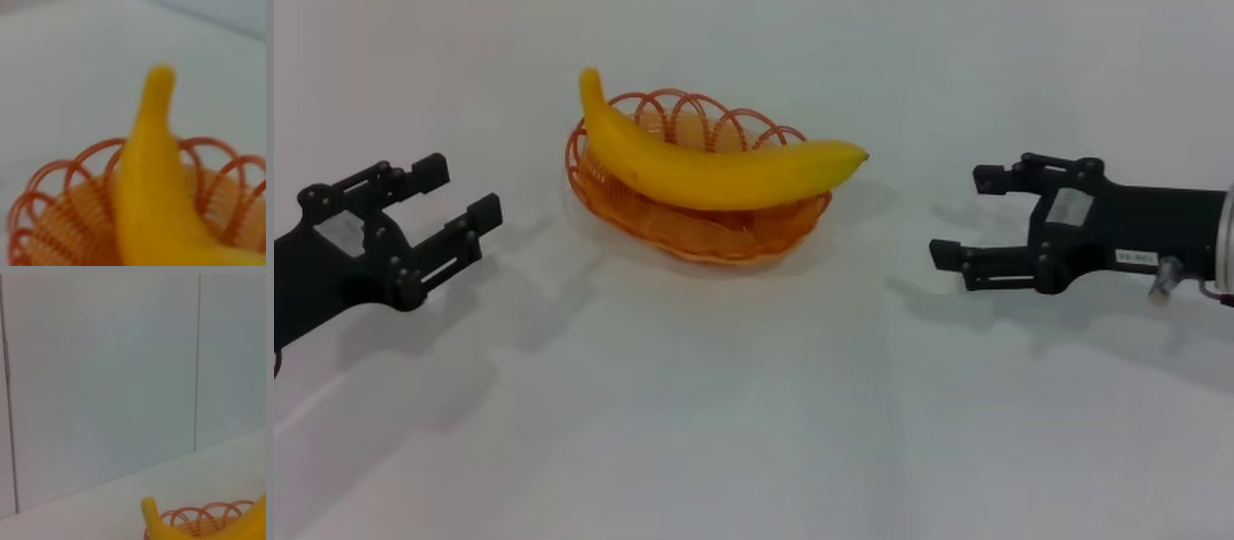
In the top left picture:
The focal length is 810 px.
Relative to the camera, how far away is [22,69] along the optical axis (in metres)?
0.65

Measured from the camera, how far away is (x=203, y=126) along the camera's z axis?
20.39 inches

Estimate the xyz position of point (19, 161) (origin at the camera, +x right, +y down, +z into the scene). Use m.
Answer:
(-0.069, 0.017, 0.501)

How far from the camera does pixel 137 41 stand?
2.251ft

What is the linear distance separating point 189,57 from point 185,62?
1.4cm

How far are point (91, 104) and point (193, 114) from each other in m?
0.08

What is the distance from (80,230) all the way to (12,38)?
39.8cm

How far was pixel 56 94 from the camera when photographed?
59.6 centimetres

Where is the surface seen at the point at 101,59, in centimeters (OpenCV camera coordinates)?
(-2.5, -5.8, 65.3)

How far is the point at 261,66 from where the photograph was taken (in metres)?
0.60

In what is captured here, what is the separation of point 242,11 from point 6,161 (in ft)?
0.85

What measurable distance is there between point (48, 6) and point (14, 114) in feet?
0.90

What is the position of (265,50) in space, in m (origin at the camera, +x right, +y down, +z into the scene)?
(0.102, -0.064, 0.631)

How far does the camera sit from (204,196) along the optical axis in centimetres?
37.9

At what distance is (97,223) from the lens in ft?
1.21

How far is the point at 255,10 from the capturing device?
0.65 m

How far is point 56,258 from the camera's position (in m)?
0.35
